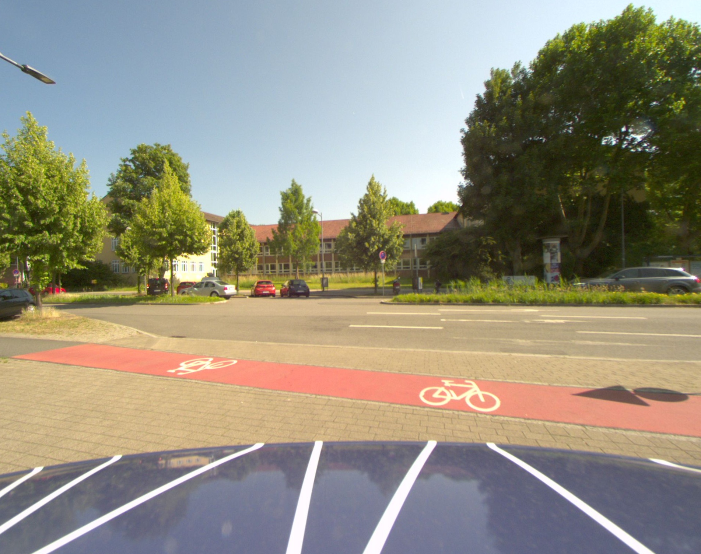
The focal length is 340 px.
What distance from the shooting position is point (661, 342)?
28.9 ft

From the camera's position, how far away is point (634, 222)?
35.1 m

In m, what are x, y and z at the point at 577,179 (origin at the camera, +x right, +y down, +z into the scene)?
(20.24, -8.84, 32.39)

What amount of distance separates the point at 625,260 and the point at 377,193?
69.0 feet

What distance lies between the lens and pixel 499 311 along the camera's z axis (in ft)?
46.2

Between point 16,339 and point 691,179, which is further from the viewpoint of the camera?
point 691,179

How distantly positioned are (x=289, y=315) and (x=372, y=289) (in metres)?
17.0

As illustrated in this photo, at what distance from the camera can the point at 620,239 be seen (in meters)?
35.3

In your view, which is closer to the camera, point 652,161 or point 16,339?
point 16,339

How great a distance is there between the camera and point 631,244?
33224mm

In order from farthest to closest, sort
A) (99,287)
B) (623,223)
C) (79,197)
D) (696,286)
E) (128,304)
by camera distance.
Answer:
(99,287) → (623,223) → (128,304) → (696,286) → (79,197)

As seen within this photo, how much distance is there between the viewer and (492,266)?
3476cm

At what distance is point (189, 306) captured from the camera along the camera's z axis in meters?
18.6

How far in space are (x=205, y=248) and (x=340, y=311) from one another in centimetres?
1131

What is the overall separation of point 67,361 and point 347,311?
10.3 m

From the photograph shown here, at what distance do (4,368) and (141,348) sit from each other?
2.73 m

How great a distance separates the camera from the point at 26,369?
245 inches

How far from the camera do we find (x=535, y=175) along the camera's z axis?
26.4 m

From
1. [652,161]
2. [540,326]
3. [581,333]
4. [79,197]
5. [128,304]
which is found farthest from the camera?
[652,161]

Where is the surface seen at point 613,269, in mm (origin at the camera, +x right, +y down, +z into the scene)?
(23222, -724, 32489)

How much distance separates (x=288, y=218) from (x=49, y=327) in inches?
1363

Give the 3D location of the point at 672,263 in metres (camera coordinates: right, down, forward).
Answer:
(20.52, -0.87, 23.75)

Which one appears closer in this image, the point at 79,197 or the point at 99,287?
the point at 79,197
